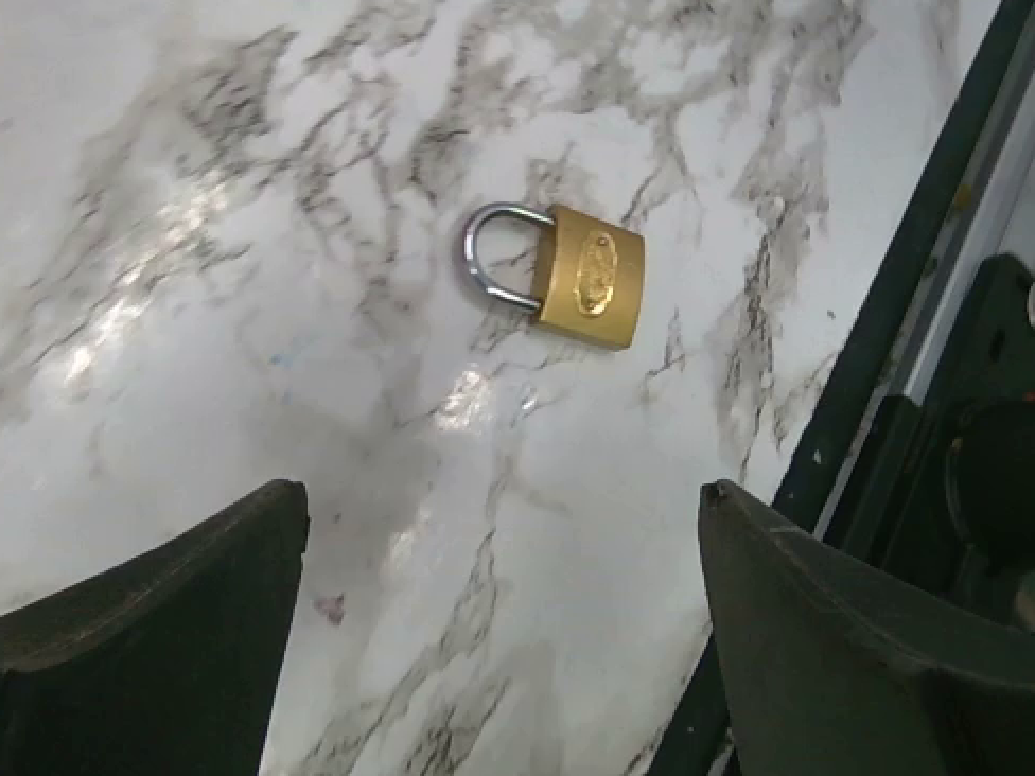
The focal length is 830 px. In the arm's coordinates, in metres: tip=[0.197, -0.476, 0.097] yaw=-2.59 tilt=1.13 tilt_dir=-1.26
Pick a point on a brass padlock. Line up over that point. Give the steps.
Brass padlock: at (588, 266)
Where the gripper would land: (374, 523)
Offset right in the image ≈ 0.058 m
Offset up in the image ≈ 0.075 m
Image right, in the arm's axes = (cos(yaw), sin(yaw)) = (cos(-2.59), sin(-2.59)) = (-0.852, -0.524)
Image up, in the arm's axes = (-sin(yaw), cos(yaw)) = (0.524, -0.852)
Move = offset right × image right + offset up × image up = 0.058 × (-0.852, -0.524) + 0.075 × (0.524, -0.852) = (-0.010, -0.094) m
Target = tip + move = (0.197, -0.476) + (-0.010, -0.094) = (0.187, -0.570) m
Distance to move = √((-0.010)² + (-0.094)²) = 0.095 m
Lined up already (within 0.02 m)? 0.095 ≥ 0.02, so no
